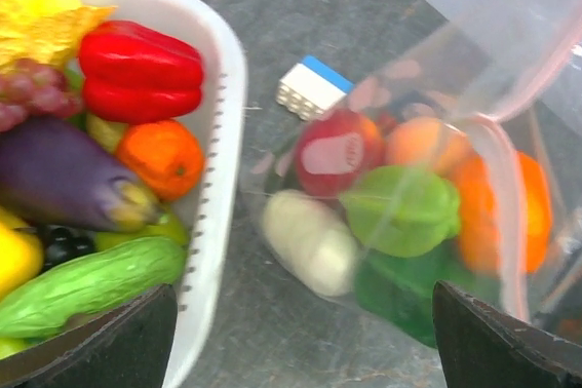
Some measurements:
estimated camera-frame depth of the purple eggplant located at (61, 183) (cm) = 29.5
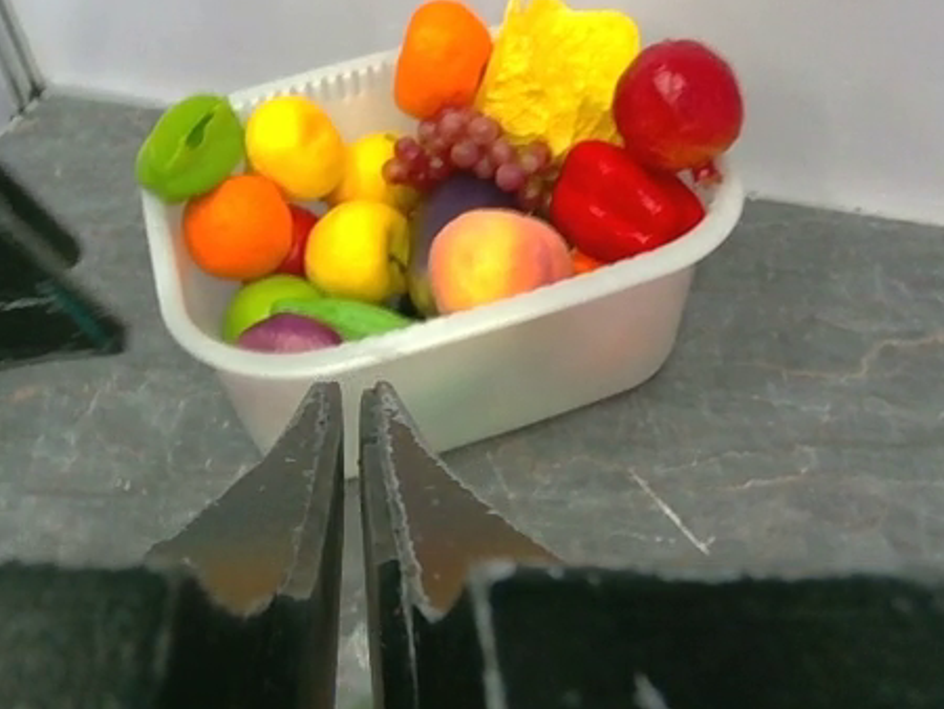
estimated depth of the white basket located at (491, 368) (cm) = 50.7
